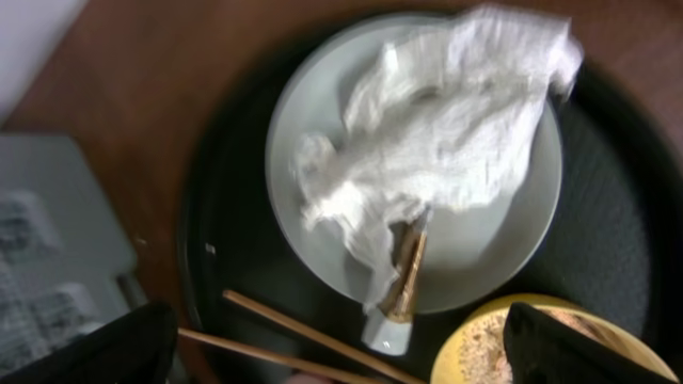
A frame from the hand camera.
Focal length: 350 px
I want to know the distance between the gripper fingertips and the round black tray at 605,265. I need it in centimeters. Roughly is fine. 19 cm
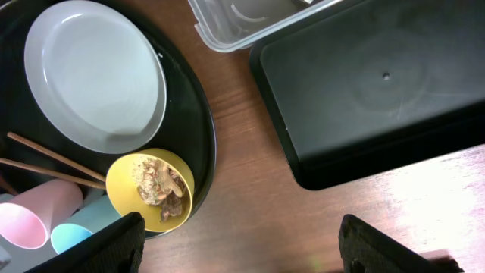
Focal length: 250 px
I want to know the distance between the gripper fingertips and the round black tray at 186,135. I need it in centimeters. Roughly is fine. 25 cm
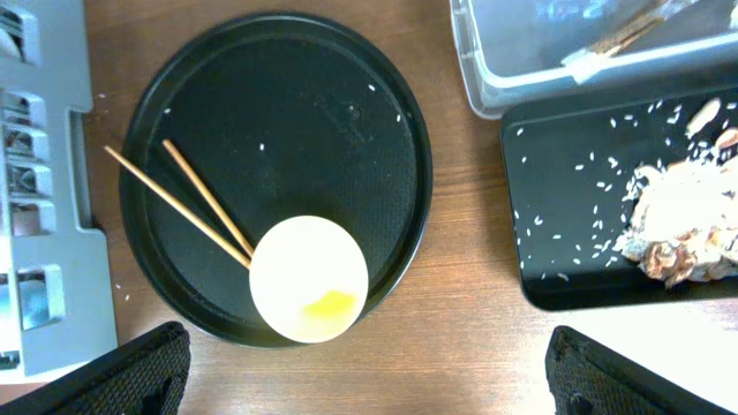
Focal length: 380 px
I want to know the distance between the gripper fingertips and the shallow black tray at 567,130. I need it in centimeters. Roughly is fine. 34 cm
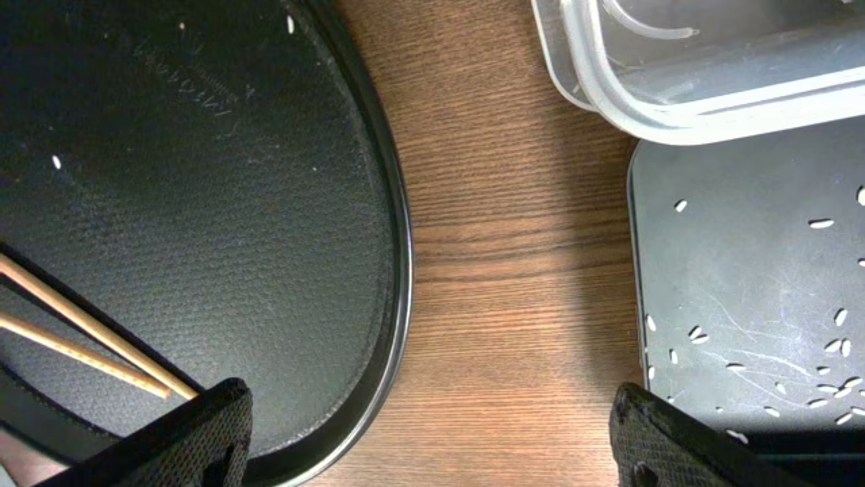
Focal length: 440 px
I want to know the distance between the gripper fingertips and the round black tray at 206,210. I need it in centimeters. Roughly is fine. 18 cm
